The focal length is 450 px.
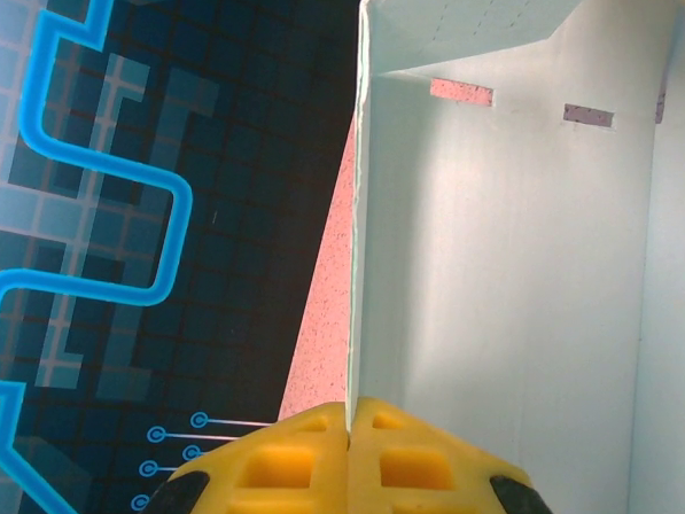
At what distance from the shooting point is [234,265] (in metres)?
0.46

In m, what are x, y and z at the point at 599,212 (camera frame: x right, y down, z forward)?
(0.077, -0.013, 0.133)

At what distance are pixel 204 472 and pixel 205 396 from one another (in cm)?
43.7

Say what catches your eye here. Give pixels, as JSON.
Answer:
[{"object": "upright box wall", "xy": [365, 217]}]

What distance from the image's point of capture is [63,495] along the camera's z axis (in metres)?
0.42

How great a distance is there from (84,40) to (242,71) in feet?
0.45

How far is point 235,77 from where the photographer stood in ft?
1.45

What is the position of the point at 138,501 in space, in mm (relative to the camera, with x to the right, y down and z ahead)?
(-210, 252, 452)

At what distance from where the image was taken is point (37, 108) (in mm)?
381

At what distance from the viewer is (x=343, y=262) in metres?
0.43

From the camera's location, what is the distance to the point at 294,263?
0.49 meters

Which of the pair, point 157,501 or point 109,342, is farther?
point 109,342

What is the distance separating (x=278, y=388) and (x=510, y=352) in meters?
0.41

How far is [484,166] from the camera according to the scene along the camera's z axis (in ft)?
0.42

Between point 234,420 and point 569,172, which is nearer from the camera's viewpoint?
point 569,172

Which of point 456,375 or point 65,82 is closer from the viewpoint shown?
point 456,375

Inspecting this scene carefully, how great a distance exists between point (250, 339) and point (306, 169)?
0.19 metres

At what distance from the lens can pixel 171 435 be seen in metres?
0.46
